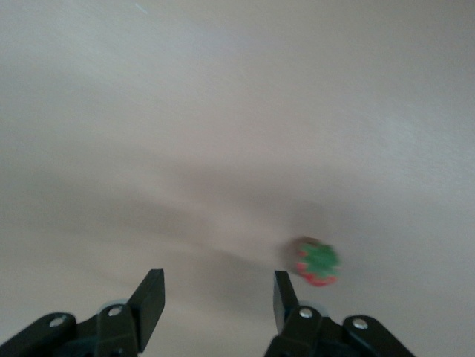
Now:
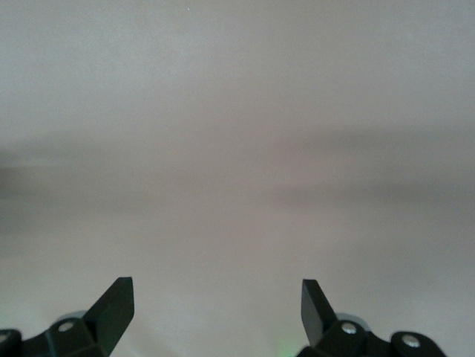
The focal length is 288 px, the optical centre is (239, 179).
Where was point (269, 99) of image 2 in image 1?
[232, 238]
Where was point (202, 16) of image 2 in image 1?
[164, 38]
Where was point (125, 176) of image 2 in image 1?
out of view
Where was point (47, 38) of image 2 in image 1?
out of view
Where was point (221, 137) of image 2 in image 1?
[115, 271]
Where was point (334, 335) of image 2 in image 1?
on the gripper
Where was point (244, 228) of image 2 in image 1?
out of view
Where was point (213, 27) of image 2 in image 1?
[177, 67]
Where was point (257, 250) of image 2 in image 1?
out of view
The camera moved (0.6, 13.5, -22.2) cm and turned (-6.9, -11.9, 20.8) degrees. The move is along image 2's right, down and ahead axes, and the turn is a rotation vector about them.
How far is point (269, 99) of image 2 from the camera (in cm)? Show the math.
Match in image 1: (232, 238)
Lens distortion: small
Without the rotation = (232, 238) rotated by (6.9, 11.9, -20.8) degrees = (306, 192)
Shift in y = 192 − 99 = 93 px
Pixels from centre = 192 − 179 = 13 px
Depth = (focal length × move down − pixels from centre × move ahead) / shift = (288 × 13.5 − 13 × (-22.2)) / 93 = (3888 − (-288.6)) / 93 = 4176.6 / 93 = 44.9 cm
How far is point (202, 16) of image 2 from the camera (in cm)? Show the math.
Match in image 1: (164, 38)
Lens distortion: small
Without the rotation = (164, 38) rotated by (6.9, 11.9, -20.8) degrees = (170, 28)
Shift in x = 170 − 202 = -32 px
Pixels from centre = 170 − 239 = -69 px
Depth = (focal length × move right − pixels from centre × move ahead) / shift = (288 × 0.6 − (-69) × (-22.2)) / (-32) = (172.8 − 1531.8) / (-32) = -1359 / (-32) = 42.5 cm
